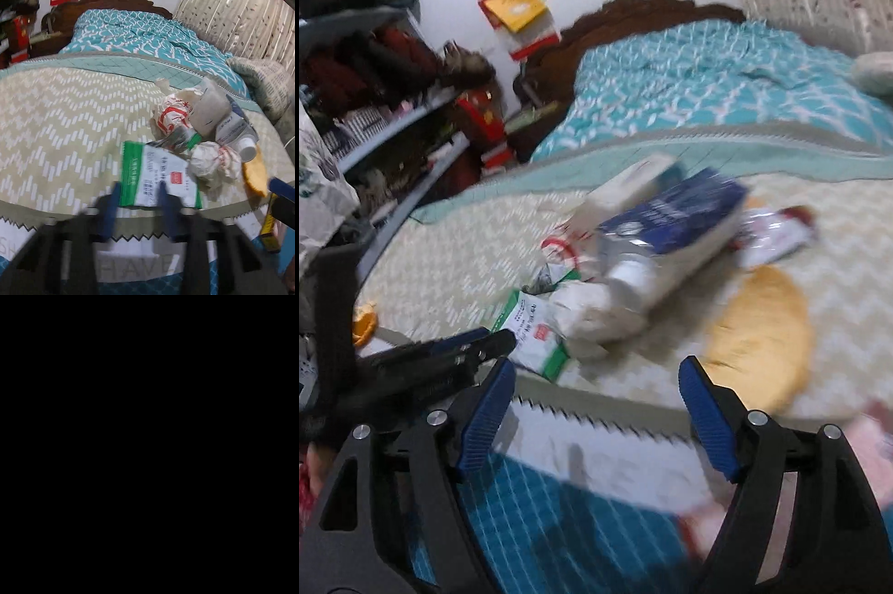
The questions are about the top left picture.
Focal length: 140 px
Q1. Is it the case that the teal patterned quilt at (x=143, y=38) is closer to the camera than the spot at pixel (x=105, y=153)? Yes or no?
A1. no

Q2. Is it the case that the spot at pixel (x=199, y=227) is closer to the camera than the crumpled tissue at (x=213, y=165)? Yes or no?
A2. yes

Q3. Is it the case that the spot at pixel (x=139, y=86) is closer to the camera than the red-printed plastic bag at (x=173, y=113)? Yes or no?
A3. no

